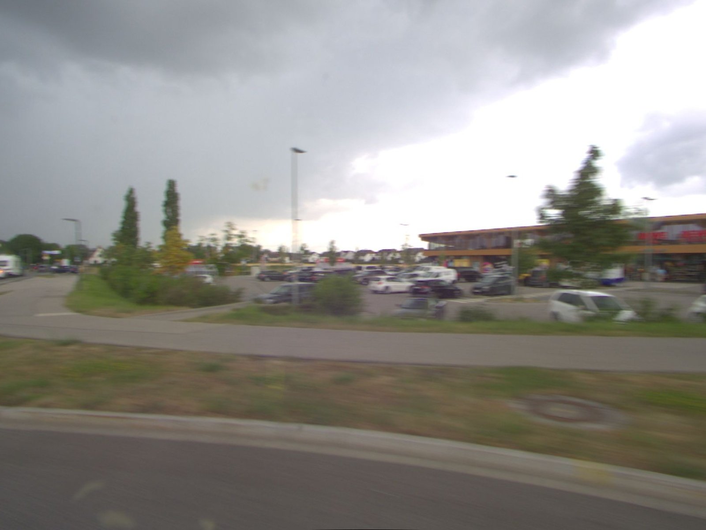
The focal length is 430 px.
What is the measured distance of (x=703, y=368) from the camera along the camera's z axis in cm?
602

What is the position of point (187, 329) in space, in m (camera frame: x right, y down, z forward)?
(-3.80, 1.43, 10.03)

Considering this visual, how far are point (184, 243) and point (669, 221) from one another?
58.5m

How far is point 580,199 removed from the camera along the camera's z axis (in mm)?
12377

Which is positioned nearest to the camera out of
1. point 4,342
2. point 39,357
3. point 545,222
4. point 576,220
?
point 39,357

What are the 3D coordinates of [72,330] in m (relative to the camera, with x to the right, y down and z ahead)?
(-6.39, 1.43, 10.00)

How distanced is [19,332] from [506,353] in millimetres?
10184

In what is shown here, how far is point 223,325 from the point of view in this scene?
35.3 feet

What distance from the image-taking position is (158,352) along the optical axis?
735 cm

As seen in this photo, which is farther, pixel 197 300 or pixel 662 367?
pixel 197 300

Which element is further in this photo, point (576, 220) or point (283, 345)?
point (576, 220)

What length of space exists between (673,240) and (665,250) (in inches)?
279

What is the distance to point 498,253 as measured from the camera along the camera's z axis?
71.2 m

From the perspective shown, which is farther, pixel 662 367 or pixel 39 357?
pixel 39 357

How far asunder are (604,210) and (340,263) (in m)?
48.1

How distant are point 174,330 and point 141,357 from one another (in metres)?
3.18

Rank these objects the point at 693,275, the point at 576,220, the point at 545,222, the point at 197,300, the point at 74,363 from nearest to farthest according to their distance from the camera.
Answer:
the point at 74,363, the point at 576,220, the point at 545,222, the point at 197,300, the point at 693,275

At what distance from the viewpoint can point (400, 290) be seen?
1469 inches

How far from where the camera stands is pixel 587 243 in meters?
12.9

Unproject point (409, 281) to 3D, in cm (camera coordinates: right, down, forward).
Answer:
(526, 146, 4028)

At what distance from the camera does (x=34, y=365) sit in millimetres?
6629

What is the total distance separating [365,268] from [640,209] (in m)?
58.5

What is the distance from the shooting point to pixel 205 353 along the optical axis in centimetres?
721
